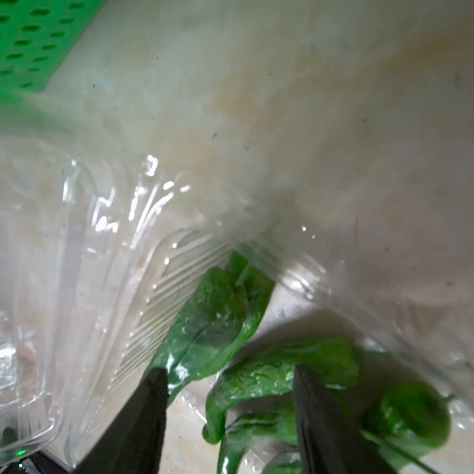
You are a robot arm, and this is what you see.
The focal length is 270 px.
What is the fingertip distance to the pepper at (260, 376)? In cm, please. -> Looks like 2.7 centimetres.
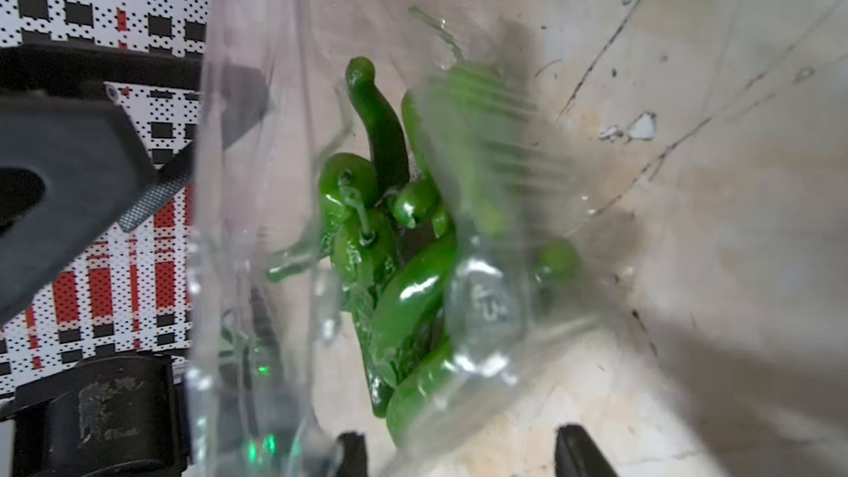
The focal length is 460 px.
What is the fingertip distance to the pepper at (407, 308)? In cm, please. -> Looks like 3.6 centimetres.
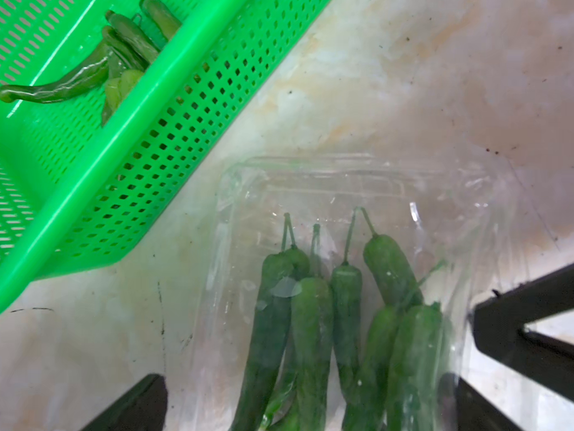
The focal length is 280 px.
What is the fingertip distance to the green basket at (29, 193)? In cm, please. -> Looks like 28.7 centimetres.
